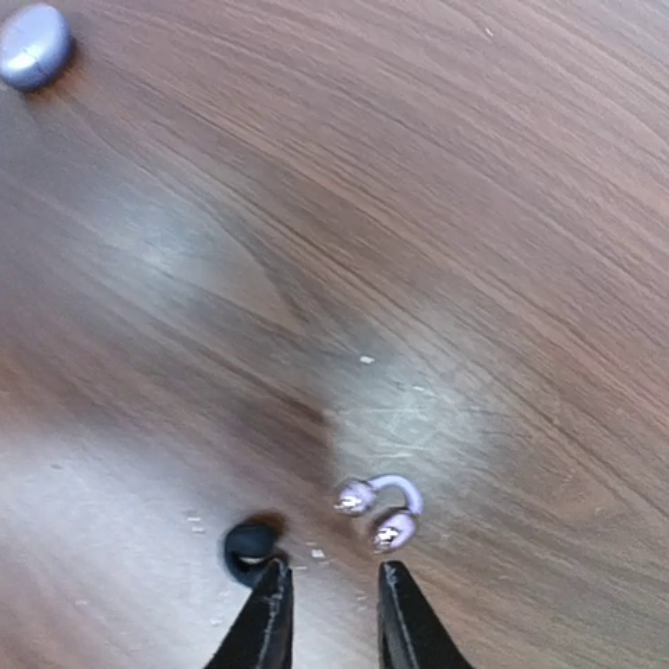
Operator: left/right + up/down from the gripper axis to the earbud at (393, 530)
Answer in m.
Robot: right 0.022 metres and down 0.045 metres
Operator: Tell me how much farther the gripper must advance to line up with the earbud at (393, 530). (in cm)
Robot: 5.7 centimetres
